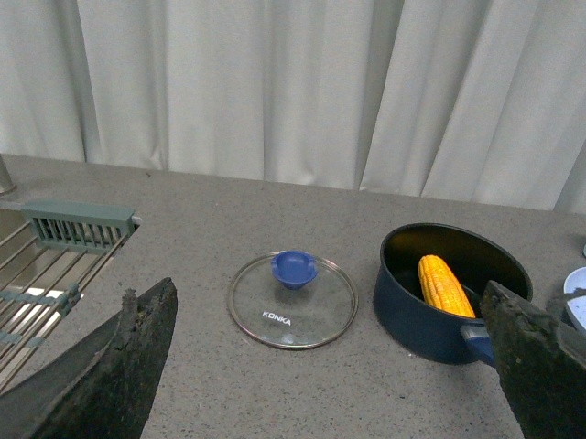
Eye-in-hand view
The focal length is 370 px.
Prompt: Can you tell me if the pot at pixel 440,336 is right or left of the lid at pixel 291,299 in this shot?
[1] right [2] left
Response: 1

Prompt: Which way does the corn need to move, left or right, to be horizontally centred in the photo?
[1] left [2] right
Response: 1

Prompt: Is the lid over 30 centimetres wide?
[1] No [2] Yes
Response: 1

